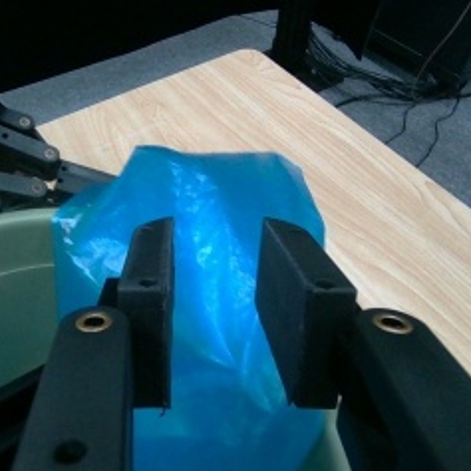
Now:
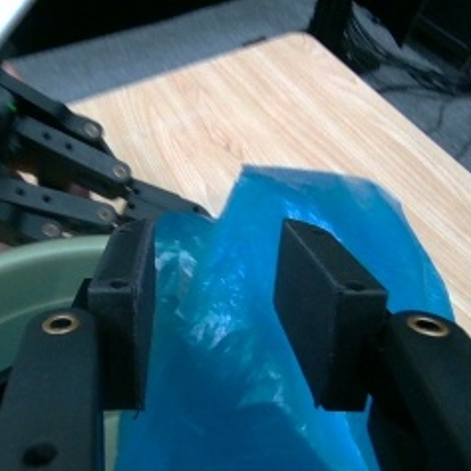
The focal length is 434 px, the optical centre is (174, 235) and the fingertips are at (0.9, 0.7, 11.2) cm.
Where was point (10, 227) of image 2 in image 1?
out of view
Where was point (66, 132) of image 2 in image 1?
[2, 124]
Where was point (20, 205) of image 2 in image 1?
out of view
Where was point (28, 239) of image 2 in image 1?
out of view
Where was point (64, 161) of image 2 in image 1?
[1, 148]
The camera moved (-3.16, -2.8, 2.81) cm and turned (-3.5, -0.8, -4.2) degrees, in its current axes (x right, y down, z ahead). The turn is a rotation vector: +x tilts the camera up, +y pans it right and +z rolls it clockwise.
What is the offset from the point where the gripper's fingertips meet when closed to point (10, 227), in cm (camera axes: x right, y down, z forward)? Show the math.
In image 1: out of view, so can't triangulate
Estimated depth ≈ 16.3 cm
Right of the camera = (x − centre x) × depth ÷ focal length = (10 − 174) × 16.3 ÷ 434 = -6.2 cm
Down from the camera = (y − centre y) × depth ÷ focal length = (227 − 235) × 16.3 ÷ 434 = -0.3 cm
From the fingertips = (right, down, depth) − fingertips = (-6.2, -0.3, 16.3) − (0.9, 0.7, 11.2) = (-7.1, -1.0, 5.1) cm
Between the fingers? no
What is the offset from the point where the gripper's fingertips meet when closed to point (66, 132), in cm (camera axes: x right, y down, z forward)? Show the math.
In image 1: (2, 124)
Lens distortion: small
Without the rotation = (2, 124) rotated by (3.5, 0.8, 4.2) degrees = (16, 84)
Disparity in x = 16 − 66 = -50 px
Pixels from centre = 16 − 174 = -158 px
Depth = (focal length × move right − pixels from centre × move ahead) ÷ disparity = (434 × (-3.16) − (-158) × 2.81) ÷ (-50) = (-1371.44 − (-443.98)) ÷ (-50) = -927.46 ÷ (-50) = 18.5 cm
Right of the camera = (x − centre x) × depth ÷ focal length = (66 − 174) × 18.5 ÷ 434 = -4.6 cm
Down from the camera = (y − centre y) × depth ÷ focal length = (132 − 235) × 18.5 ÷ 434 = -4.4 cm
From the fingertips = (right, down, depth) − fingertips = (-4.6, -4.4, 18.5) − (0.9, 0.7, 11.2) = (-5.5, -5.1, 7.3) cm
Between the fingers? no
